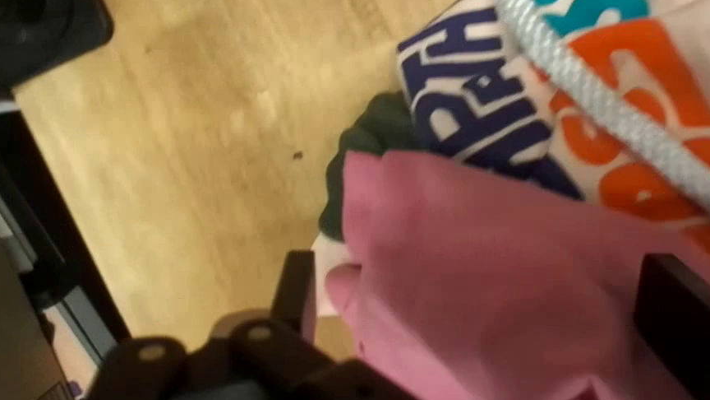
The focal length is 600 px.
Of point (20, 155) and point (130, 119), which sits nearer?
point (130, 119)

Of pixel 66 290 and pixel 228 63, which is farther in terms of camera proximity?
pixel 66 290

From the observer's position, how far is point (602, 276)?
6.78 inches

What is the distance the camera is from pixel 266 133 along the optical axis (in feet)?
1.088

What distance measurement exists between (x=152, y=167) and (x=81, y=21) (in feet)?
0.285

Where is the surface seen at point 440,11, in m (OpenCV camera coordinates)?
(0.042, -0.094, 0.298)

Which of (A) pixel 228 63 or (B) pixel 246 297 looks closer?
(A) pixel 228 63

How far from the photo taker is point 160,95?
1.111ft

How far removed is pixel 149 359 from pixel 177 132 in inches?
9.99

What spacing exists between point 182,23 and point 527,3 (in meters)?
0.182

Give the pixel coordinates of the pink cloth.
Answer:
(485, 256)

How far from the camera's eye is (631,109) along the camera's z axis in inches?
8.74

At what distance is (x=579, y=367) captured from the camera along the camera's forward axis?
15.5 centimetres

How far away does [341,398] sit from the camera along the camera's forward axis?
9.0cm

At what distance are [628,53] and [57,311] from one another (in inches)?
31.09

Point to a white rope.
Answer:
(658, 147)

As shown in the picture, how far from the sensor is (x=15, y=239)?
826 mm

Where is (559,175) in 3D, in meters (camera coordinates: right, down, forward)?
(0.078, -0.009, 0.230)

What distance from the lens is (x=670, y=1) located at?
0.789ft
